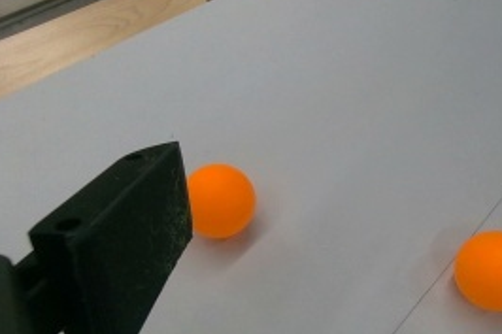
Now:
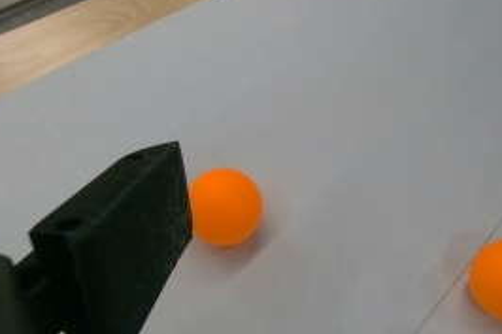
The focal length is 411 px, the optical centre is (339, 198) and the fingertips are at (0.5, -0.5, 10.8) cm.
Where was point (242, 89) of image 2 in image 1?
[238, 90]
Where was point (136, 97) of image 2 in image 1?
[135, 98]
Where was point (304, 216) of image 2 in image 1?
[296, 211]
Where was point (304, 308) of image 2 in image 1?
[295, 299]
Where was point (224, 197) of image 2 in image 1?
[217, 192]
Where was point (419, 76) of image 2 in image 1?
[411, 78]
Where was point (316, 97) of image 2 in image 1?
[309, 98]
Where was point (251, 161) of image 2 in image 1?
[245, 159]
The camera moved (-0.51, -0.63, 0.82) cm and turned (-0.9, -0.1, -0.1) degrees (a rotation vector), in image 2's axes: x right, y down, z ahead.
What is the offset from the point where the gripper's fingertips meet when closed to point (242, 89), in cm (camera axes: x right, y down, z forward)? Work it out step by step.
Match in image 1: (238, 90)
Lens distortion: small
Corrected for the turn = (238, 90) rotated by (0.9, 0.1, 0.1) degrees = (239, 83)
Disparity in y = 83 - 89 = -6 px, too small to triangulate
Depth ≈ 28.8 cm
Right of the camera = (x - centre x) × depth / focal length = (242 - 339) × 28.8 / 411 = -6.8 cm
Down from the camera = (y - centre y) × depth / focal length = (89 - 198) × 28.8 / 411 = -7.6 cm
Offset = (right, down, depth) - fingertips = (-6.8, -7.6, 28.8) - (0.5, -0.5, 10.8) = (-7.3, -7.1, 18.0) cm
Between the fingers? no
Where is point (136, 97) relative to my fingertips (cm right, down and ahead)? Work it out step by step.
Match in image 1: (135, 98)
Lens distortion: small
Corrected for the turn = (135, 98) rotated by (0.9, 0.1, 0.1) degrees = (135, 91)
Disparity in y = 91 - 97 = -6 px, too small to triangulate
Depth ≈ 28.0 cm
Right of the camera = (x - centre x) × depth / focal length = (136 - 339) × 28.0 / 411 = -13.8 cm
Down from the camera = (y - centre y) × depth / focal length = (97 - 198) × 28.0 / 411 = -6.9 cm
Offset = (right, down, depth) - fingertips = (-13.8, -6.9, 28.0) - (0.5, -0.5, 10.8) = (-14.3, -6.4, 17.2) cm
Between the fingers? no
